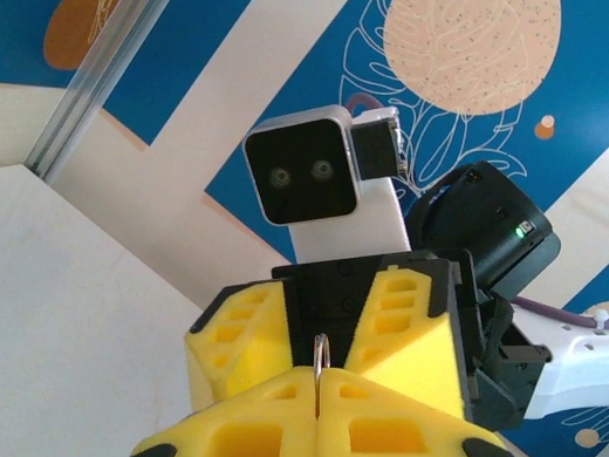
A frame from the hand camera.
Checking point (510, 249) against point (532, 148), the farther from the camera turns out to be point (532, 148).
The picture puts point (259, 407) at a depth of 2.9 inches.
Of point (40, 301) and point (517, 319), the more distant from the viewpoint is point (40, 301).
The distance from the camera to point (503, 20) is 24.5 inches.
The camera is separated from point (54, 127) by 28.2 inches.
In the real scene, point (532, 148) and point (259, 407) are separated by 27.0 inches, point to point.
